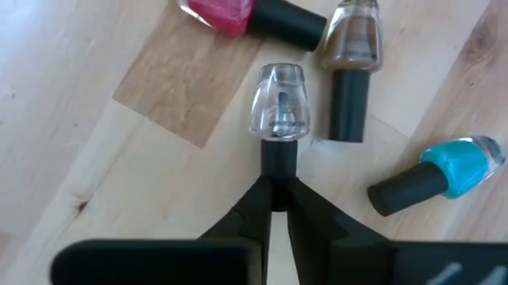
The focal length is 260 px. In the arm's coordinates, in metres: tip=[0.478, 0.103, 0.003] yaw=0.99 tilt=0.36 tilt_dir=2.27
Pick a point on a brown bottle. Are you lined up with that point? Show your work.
Brown bottle: at (355, 39)
Going straight down, the gripper lands at: (273, 182)
Error right in the image ≈ 0.032 m
Error up in the image ≈ 0.063 m
Image right, in the arm's axes = (cos(yaw), sin(yaw)) = (cos(0.99), sin(0.99)) = (0.549, 0.836)
Image up, in the arm's axes = (-sin(yaw), cos(yaw)) = (-0.836, 0.549)
Move = error right · image right + error up · image up = 0.032 · (0.549, 0.836) + 0.063 · (-0.836, 0.549) = (-0.035, 0.061) m
Target = tip + move = (0.478, 0.103) + (-0.035, 0.061) = (0.443, 0.164) m
Length of the move = √((-0.035)² + 0.061²) = 0.070 m
Lined up (within 0.02 m)? 0.070 ≥ 0.02, so no
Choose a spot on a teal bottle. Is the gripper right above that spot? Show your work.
Teal bottle: at (461, 165)
Going straight down, the gripper lands at: (273, 182)
Error right in the image ≈ 0.081 m
Error up in the image ≈ 0.009 m
Image right, in the arm's axes = (cos(yaw), sin(yaw)) = (cos(0.99), sin(0.99)) = (0.549, 0.836)
Image up, in the arm's axes = (-sin(yaw), cos(yaw)) = (-0.836, 0.549)
Move = error right · image right + error up · image up = 0.081 · (0.549, 0.836) + 0.009 · (-0.836, 0.549) = (0.037, 0.073) m
Target = tip + move = (0.478, 0.103) + (0.037, 0.073) = (0.515, 0.176) m
Length of the move = √(0.037² + 0.073²) = 0.082 m
Lined up (within 0.02 m)? 0.082 ≥ 0.02, so no
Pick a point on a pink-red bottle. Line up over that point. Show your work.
Pink-red bottle: at (225, 13)
Going straight down, the gripper lands at: (273, 182)
Error right in the image ≈ -0.023 m
Error up in the image ≈ 0.071 m
Image right, in the arm's axes = (cos(yaw), sin(yaw)) = (cos(0.99), sin(0.99)) = (0.549, 0.836)
Image up, in the arm's axes = (-sin(yaw), cos(yaw)) = (-0.836, 0.549)
Move = error right · image right + error up · image up = -0.023 · (0.549, 0.836) + 0.071 · (-0.836, 0.549) = (-0.072, 0.020) m
Target = tip + move = (0.478, 0.103) + (-0.072, 0.020) = (0.406, 0.123) m
Length of the move = √((-0.072)² + 0.020²) = 0.075 m
Already lined up (within 0.02 m)? 0.075 ≥ 0.02, so no
